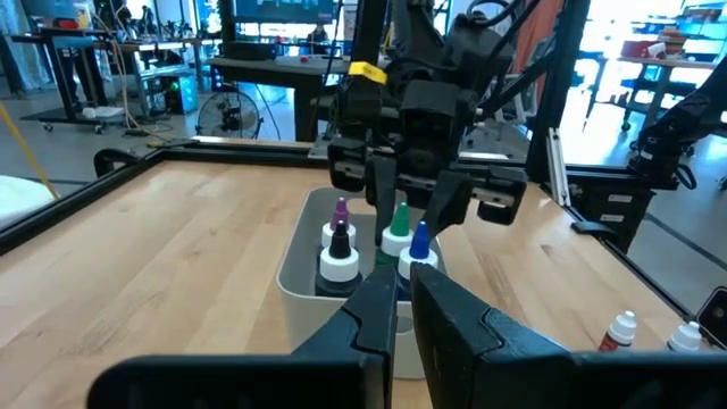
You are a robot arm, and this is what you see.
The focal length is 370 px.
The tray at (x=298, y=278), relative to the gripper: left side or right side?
left
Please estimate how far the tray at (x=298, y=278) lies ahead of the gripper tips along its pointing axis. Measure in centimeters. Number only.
18.6
